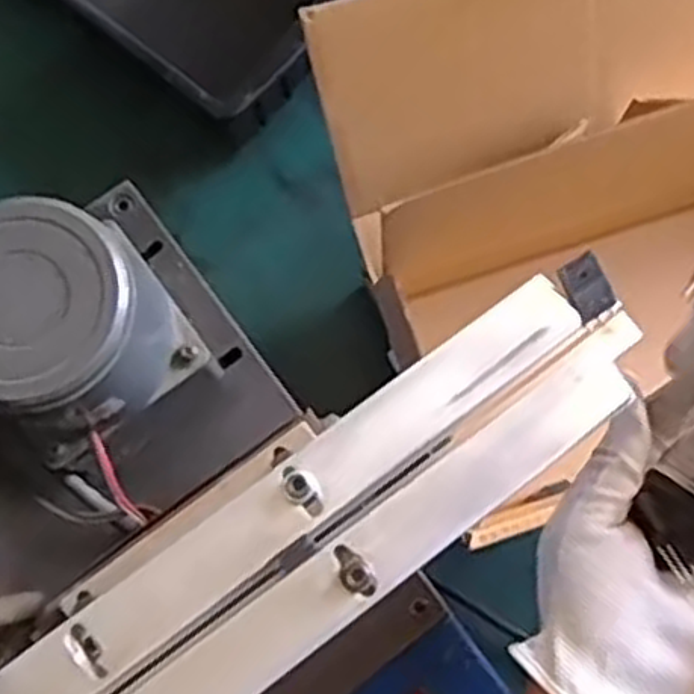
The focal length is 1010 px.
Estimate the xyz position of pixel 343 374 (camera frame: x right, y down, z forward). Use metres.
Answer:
(-0.001, 0.018, 0.700)

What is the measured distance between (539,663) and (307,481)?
0.399ft

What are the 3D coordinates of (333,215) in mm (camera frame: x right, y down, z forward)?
(-9, -91, 692)

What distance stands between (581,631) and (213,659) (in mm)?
139

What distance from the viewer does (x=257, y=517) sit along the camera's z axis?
0.35 meters

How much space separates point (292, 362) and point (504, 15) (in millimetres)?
283

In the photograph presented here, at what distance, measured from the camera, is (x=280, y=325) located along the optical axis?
700mm

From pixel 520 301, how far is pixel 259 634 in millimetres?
145

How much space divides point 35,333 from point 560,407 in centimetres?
18.7

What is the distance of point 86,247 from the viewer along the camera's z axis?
368mm

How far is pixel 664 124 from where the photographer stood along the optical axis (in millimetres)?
473

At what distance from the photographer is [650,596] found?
394 mm

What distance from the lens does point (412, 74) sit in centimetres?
53.5

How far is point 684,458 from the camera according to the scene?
0.43 meters

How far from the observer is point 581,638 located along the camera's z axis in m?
0.39

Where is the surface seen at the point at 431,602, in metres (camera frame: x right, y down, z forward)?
(0.039, 0.115, 0.466)

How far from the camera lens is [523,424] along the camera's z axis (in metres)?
0.35
